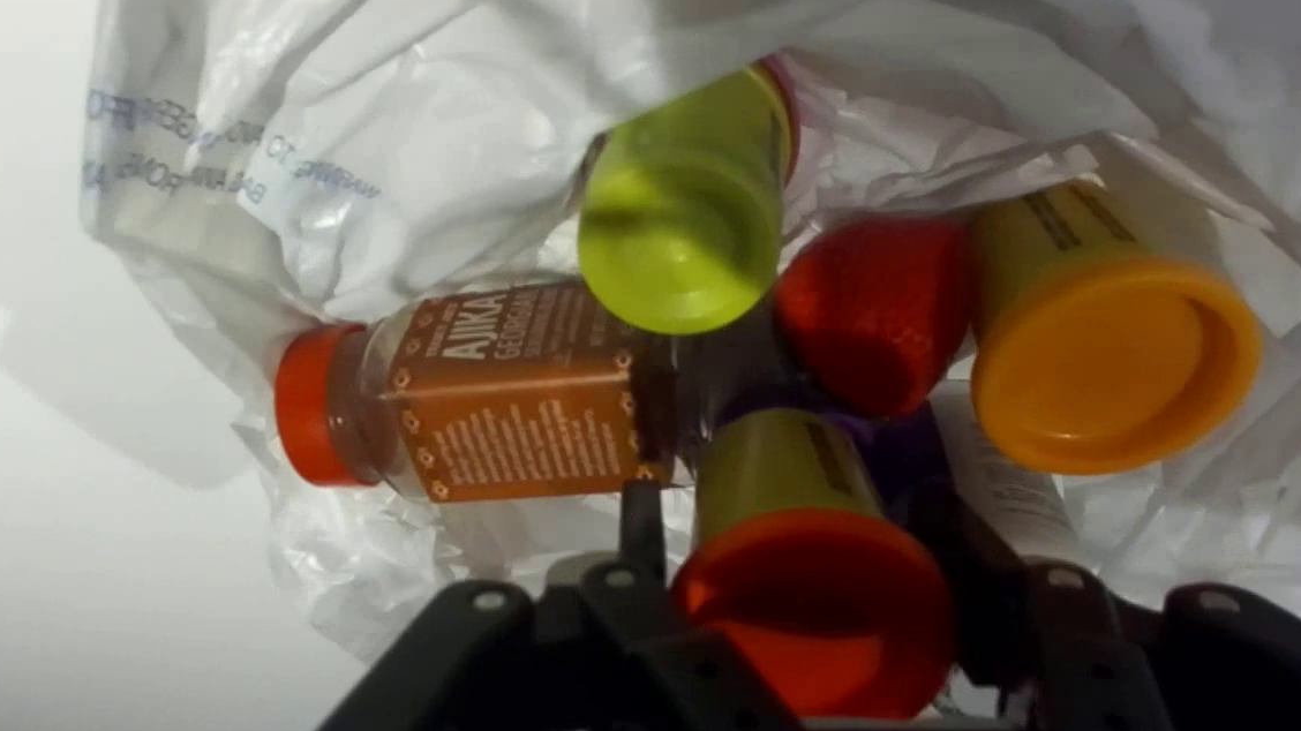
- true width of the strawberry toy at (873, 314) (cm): 4
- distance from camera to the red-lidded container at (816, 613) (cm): 14
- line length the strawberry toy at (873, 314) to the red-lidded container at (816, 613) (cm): 7
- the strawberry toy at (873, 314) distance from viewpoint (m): 0.18
